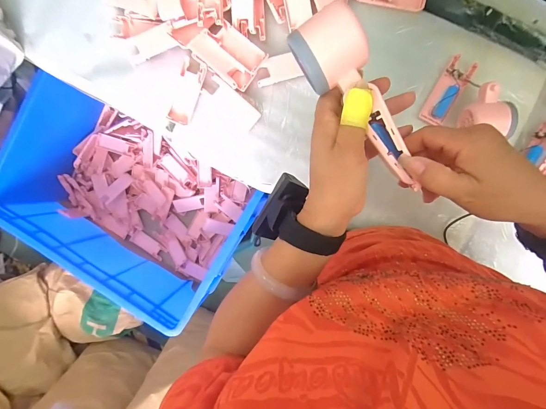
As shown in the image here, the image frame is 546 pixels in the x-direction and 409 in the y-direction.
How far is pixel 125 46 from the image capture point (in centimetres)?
47.8

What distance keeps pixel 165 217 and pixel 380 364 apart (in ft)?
2.292

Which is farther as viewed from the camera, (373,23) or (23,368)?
(23,368)

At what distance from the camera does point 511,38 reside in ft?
1.423

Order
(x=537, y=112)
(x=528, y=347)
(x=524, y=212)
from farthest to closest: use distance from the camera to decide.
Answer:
1. (x=537, y=112)
2. (x=524, y=212)
3. (x=528, y=347)

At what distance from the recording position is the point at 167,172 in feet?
2.433

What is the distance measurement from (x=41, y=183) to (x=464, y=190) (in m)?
0.896

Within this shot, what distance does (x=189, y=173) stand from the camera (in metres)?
0.750

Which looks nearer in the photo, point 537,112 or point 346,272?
point 346,272

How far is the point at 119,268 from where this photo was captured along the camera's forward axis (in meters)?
0.682

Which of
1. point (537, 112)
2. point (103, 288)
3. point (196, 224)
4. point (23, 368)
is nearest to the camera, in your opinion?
point (537, 112)

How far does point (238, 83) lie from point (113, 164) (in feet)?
1.650

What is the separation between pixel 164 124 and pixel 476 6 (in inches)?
20.79

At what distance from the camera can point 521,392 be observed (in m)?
0.166

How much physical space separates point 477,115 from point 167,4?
48.3cm

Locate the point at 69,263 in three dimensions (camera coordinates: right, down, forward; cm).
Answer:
(-42.9, 12.4, 59.8)

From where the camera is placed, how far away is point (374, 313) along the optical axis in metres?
0.221

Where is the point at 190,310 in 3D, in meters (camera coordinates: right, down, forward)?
(-0.163, 0.211, 0.565)

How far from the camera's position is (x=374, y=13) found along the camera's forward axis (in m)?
0.443

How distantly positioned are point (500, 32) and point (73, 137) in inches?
37.29

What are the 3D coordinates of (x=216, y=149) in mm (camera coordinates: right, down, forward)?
(-96, -95, 486)

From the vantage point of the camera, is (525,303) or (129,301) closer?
(525,303)

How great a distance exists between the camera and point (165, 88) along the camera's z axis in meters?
0.476
